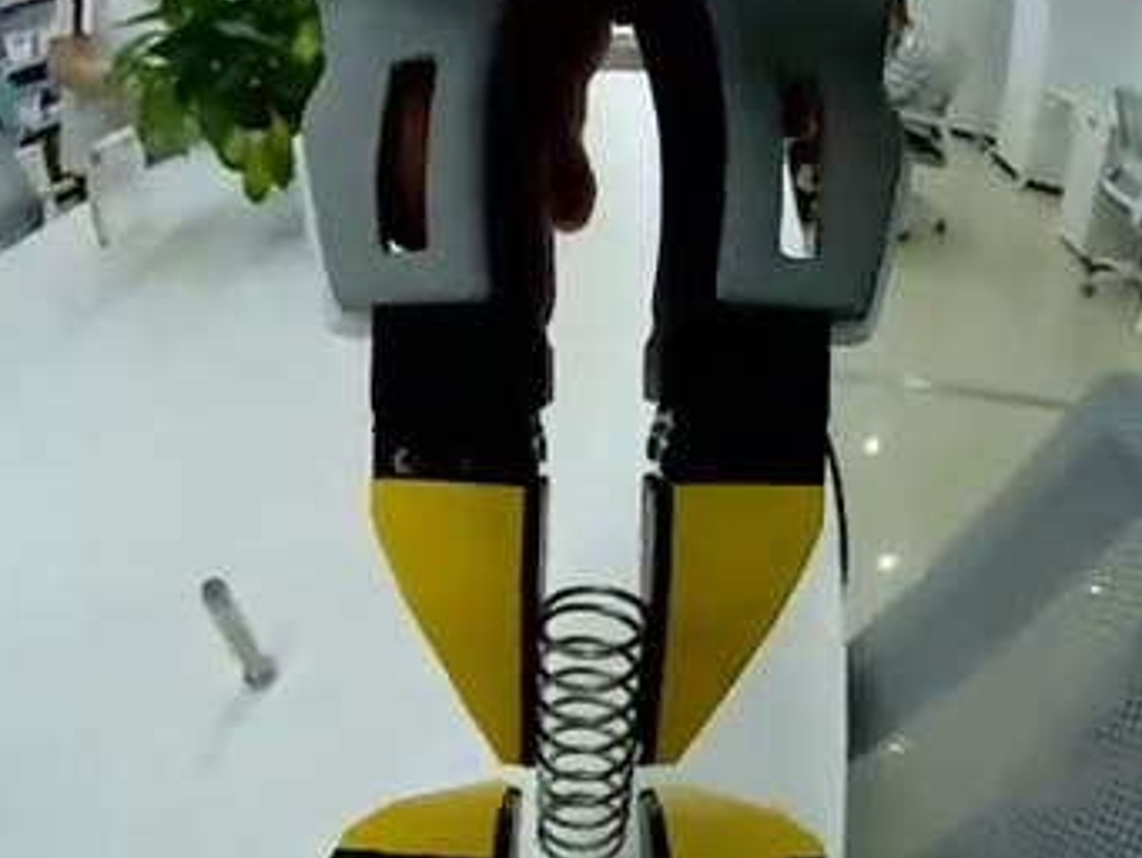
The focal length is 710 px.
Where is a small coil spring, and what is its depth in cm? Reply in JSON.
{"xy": [591, 658], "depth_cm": 10.4}
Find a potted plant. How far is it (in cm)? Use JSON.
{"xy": [226, 65], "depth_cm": 53.1}
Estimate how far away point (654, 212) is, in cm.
70.5
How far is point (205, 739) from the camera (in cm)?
25.0
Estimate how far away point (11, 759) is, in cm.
22.5
